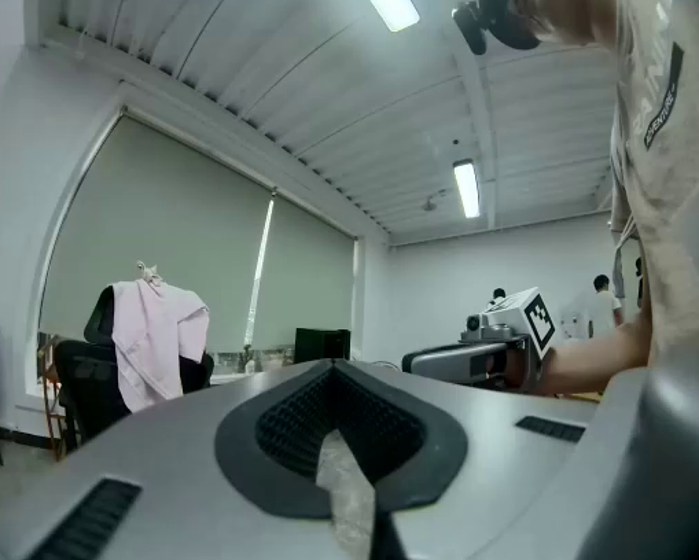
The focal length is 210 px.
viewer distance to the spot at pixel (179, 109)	1.08 metres
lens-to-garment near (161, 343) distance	0.40 metres
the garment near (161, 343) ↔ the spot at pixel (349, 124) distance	2.14 metres
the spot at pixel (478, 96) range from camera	1.13 metres
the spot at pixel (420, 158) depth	2.07 metres
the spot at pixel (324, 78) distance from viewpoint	1.19 metres
